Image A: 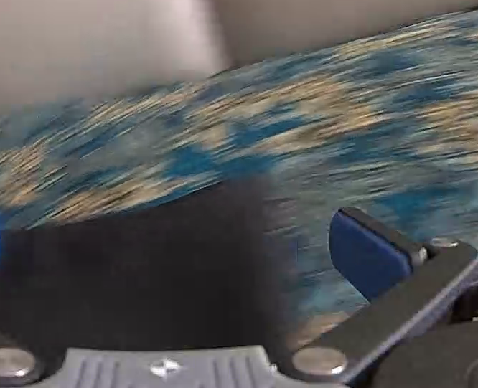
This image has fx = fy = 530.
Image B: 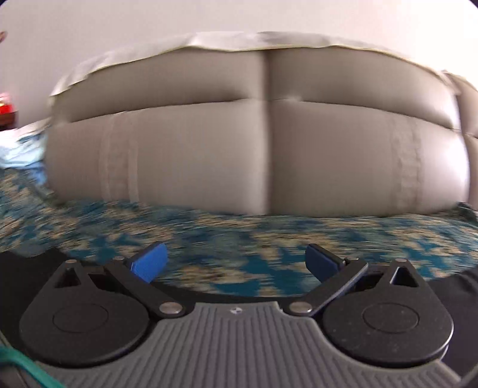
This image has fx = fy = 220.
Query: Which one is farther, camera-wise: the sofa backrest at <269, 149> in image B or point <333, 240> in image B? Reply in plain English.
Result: For the sofa backrest at <269, 149> in image B versus point <333, 240> in image B, the deeper object is the sofa backrest at <269, 149> in image B.
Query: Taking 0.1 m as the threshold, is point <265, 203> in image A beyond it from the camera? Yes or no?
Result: yes
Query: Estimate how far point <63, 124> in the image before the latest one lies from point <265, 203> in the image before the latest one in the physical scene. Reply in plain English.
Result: The Euclidean distance from point <265, 203> in the image before the latest one to point <63, 124> in the image before the latest one measures 0.272 m.
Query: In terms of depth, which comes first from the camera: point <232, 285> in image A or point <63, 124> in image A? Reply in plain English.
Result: Comparing point <232, 285> in image A and point <63, 124> in image A, the smaller distance from the camera belongs to point <232, 285> in image A.
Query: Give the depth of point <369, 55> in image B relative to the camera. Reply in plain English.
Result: The range from the camera to point <369, 55> in image B is 0.405 m.
